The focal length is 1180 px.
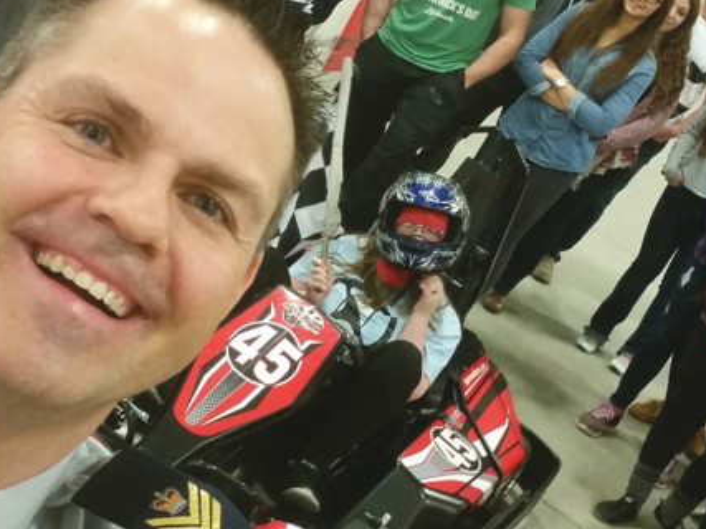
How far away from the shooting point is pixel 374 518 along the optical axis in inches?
110

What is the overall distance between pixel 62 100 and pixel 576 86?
3.39 m

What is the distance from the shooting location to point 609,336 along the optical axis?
525 cm

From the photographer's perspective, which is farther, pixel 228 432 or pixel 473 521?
pixel 473 521

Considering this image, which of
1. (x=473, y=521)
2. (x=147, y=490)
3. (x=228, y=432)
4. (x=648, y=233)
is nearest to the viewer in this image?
(x=147, y=490)

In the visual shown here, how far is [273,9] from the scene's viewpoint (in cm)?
103

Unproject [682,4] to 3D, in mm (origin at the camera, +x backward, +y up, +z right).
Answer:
(-4012, 901, 1140)

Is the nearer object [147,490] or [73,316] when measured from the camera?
[73,316]

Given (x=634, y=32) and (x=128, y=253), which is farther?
(x=634, y=32)

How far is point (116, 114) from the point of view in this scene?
0.88m

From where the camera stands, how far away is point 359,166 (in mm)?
4280

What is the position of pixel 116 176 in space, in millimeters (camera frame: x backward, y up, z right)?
(-864, 64, -171)

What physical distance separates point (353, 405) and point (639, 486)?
1.46 m

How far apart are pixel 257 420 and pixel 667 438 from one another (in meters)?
1.74

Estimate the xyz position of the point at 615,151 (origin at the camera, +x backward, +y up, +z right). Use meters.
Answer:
(-4.63, 0.45, 1.05)

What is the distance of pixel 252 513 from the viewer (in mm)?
2731

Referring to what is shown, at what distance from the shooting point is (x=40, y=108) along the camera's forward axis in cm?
89

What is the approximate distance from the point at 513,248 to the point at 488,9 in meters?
1.08

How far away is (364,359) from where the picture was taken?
299cm

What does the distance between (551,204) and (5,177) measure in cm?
374

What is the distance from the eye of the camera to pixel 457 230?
3281mm

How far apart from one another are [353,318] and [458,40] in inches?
49.3

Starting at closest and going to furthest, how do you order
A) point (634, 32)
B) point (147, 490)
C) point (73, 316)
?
point (73, 316) → point (147, 490) → point (634, 32)
